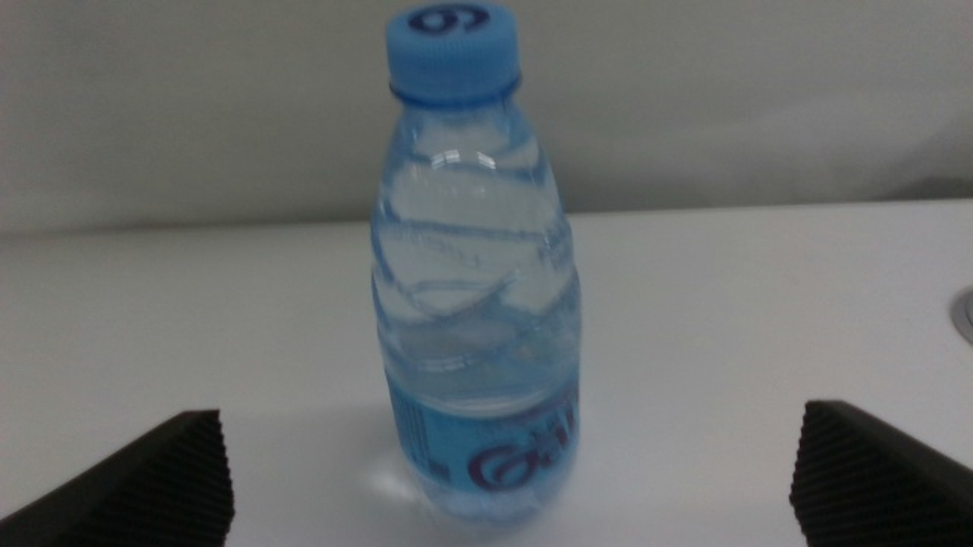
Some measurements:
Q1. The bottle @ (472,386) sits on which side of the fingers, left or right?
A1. Left.

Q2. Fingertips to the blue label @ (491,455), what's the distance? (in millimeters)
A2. 99 mm.

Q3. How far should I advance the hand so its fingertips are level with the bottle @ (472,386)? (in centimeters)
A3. 7.5 cm.

